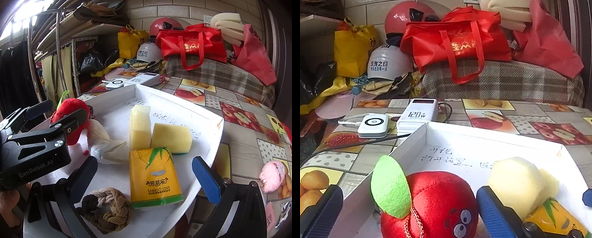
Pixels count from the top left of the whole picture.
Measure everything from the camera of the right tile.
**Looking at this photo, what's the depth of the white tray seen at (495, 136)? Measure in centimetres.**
About 28.2 cm.

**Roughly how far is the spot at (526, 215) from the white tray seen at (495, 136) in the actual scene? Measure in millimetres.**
Just about 149 mm.

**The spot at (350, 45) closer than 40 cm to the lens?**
No

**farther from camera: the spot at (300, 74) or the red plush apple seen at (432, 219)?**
The more distant is the spot at (300, 74).

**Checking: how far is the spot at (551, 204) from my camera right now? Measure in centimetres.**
I'd estimate 15.6 cm.

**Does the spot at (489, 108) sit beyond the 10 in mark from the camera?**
Yes

